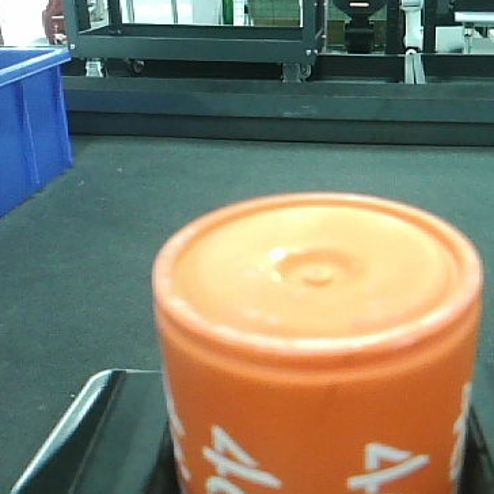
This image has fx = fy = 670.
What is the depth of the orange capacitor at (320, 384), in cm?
8.2
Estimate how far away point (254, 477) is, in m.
0.080
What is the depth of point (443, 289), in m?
0.082
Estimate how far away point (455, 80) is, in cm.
185.7
